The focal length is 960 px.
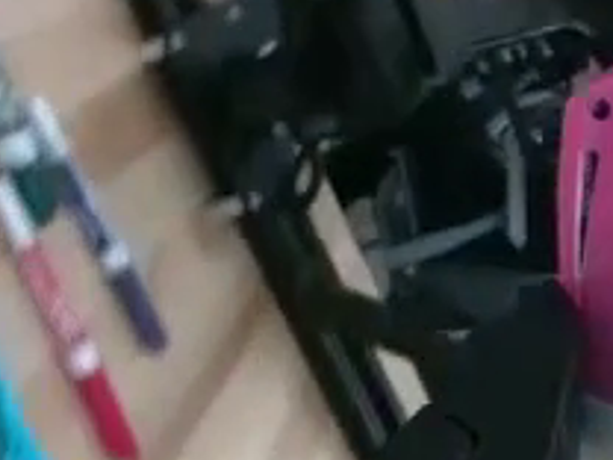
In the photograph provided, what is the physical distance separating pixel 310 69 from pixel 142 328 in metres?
0.195

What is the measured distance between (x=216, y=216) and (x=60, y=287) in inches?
7.16

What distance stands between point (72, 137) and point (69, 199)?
44 mm

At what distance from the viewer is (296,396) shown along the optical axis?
2.157 feet

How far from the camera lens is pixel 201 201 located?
0.625 meters

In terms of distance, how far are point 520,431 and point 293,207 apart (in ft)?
2.003

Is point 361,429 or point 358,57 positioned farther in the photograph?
point 361,429

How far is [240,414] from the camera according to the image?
23.00 inches

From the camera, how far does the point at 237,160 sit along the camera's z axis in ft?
2.089

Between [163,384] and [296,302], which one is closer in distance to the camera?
[163,384]

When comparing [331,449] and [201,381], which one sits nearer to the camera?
[201,381]

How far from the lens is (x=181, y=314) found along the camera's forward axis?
0.562m

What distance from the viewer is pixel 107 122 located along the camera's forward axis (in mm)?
557

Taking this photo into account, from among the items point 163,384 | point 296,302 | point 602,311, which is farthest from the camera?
point 296,302

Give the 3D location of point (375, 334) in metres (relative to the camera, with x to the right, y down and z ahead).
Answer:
(0.050, 0.073, 0.683)

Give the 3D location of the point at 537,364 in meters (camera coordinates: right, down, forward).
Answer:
(0.020, 0.012, 0.081)

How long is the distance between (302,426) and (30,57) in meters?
0.286

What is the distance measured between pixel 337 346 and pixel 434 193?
1.848m

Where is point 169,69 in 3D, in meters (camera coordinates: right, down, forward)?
(-0.081, -0.101, 0.627)

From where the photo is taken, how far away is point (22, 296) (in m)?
0.451

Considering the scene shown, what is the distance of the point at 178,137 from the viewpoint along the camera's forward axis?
2.050 ft

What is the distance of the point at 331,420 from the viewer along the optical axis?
69.3cm

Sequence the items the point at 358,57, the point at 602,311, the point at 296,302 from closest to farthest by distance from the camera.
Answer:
the point at 602,311
the point at 358,57
the point at 296,302
